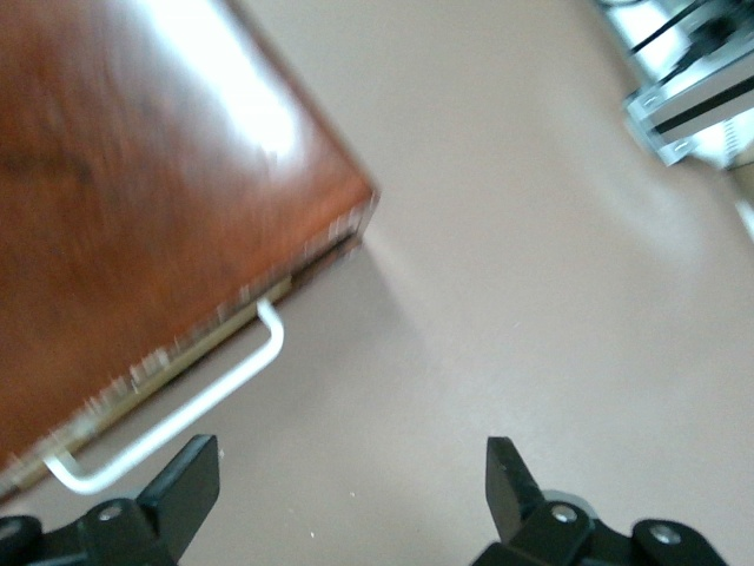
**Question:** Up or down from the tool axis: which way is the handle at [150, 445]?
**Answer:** down

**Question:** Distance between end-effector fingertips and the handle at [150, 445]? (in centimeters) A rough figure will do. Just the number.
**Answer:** 19

